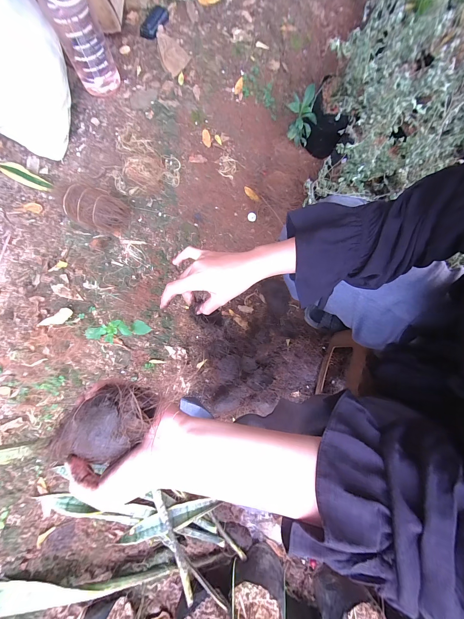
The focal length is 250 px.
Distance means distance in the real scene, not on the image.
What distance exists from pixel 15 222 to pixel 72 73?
1.638 feet

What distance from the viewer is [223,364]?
68.5cm

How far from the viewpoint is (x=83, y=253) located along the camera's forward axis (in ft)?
2.000

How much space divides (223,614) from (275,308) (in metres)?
0.689

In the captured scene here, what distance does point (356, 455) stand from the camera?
21.8cm

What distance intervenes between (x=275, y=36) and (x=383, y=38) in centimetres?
34.3

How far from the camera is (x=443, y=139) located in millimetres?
661

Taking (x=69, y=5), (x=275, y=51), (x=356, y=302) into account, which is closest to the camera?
(x=356, y=302)

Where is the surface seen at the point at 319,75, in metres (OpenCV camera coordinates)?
(0.305, -0.813, 0.866)

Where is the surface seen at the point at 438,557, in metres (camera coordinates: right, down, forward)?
(0.144, 0.172, 0.173)

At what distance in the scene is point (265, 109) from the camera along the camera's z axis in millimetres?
786

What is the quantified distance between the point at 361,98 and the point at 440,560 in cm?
89.9

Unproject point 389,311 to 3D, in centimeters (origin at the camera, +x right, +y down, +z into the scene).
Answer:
(25.7, 0.3, 40.6)

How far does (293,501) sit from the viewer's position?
201 mm

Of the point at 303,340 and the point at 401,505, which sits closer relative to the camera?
the point at 401,505

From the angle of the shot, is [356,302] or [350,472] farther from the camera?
[356,302]

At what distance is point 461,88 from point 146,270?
92.7 cm

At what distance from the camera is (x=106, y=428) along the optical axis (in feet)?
0.631

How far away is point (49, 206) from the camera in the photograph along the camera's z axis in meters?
0.652

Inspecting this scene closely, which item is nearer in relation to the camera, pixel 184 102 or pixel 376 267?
pixel 376 267

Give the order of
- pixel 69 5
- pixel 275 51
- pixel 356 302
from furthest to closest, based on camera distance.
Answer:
pixel 275 51 → pixel 69 5 → pixel 356 302

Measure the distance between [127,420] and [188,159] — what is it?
72.1cm

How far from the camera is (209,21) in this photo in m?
0.766
